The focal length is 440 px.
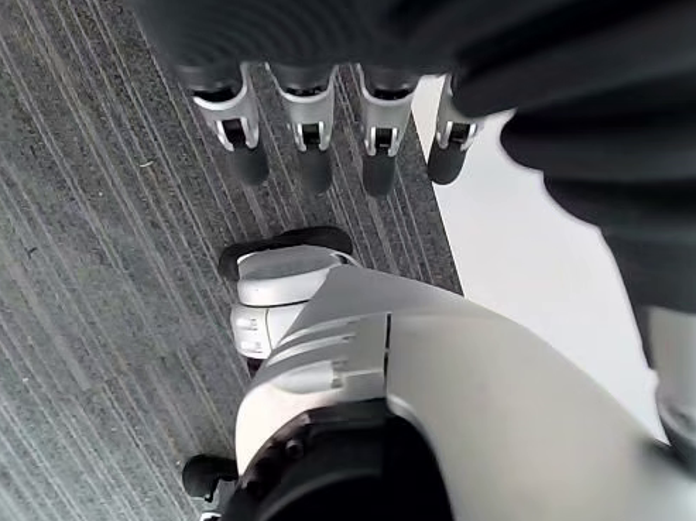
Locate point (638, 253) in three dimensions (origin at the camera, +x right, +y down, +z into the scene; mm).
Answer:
(41, -1, 61)

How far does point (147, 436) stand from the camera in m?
0.681

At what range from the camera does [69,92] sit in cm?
58.7

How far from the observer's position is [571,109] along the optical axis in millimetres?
59

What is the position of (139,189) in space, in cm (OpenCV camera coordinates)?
(-27.6, -9.2, 62.0)

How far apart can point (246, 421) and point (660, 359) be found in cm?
10.6

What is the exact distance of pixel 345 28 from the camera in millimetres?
69

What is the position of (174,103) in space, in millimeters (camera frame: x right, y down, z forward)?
(-225, -203, 610)

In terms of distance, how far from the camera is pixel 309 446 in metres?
0.095

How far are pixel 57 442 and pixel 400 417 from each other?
74.6 cm

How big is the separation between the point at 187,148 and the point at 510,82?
620 mm

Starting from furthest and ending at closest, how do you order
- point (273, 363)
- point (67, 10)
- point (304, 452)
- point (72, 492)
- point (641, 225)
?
1. point (72, 492)
2. point (67, 10)
3. point (273, 363)
4. point (304, 452)
5. point (641, 225)

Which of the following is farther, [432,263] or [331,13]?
[432,263]

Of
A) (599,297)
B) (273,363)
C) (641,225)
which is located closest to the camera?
(641,225)

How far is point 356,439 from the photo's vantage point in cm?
9.0

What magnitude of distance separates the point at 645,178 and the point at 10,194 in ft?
2.336

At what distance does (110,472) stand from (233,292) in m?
0.329

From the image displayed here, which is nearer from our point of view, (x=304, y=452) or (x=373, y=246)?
(x=304, y=452)

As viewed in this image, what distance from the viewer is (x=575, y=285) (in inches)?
19.03

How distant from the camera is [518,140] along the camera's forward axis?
0.220ft

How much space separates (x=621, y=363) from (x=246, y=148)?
0.464 meters

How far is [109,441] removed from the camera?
0.672 metres

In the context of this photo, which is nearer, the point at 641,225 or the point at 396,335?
the point at 641,225
